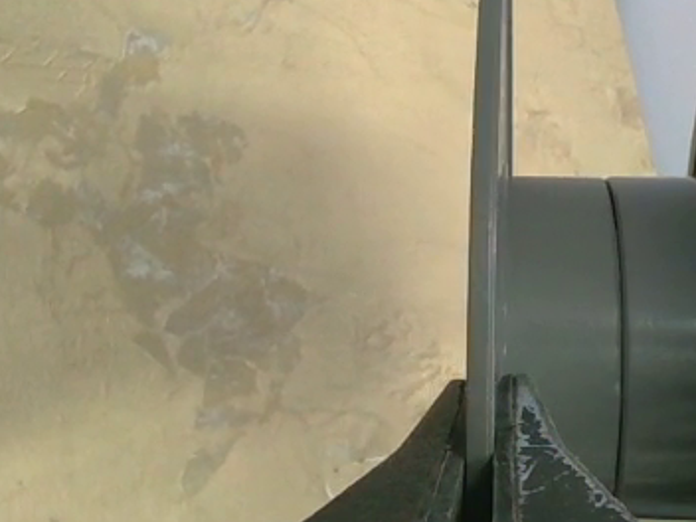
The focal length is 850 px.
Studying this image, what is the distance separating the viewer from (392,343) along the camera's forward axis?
1.578ft

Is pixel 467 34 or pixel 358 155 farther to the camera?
pixel 467 34

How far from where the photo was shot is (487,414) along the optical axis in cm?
10.8

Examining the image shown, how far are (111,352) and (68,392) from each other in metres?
0.023

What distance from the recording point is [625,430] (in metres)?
0.145

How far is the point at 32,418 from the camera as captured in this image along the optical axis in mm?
339

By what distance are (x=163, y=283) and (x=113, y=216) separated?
3.5cm

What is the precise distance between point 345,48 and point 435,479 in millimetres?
432

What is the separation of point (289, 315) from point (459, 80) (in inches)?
9.27

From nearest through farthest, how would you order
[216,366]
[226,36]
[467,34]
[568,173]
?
[216,366] < [226,36] < [467,34] < [568,173]

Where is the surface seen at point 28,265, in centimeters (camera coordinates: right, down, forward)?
(-11.5, 0.2, 35.0)

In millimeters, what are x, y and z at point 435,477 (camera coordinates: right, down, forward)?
(10, 24, 96)

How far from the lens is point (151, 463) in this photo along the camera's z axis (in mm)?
367

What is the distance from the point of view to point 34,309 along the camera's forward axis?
0.348 meters

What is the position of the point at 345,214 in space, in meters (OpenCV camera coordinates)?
(0.001, -0.025, 0.474)

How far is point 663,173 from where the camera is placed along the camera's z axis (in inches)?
32.87

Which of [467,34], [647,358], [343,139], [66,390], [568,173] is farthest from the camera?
[568,173]

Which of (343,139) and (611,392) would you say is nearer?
(611,392)

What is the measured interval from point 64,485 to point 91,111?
5.89 inches

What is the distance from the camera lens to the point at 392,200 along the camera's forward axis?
50.6 cm

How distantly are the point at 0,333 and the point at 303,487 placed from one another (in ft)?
0.502

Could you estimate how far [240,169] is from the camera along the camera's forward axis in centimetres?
43.0

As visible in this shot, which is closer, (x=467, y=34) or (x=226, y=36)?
(x=226, y=36)
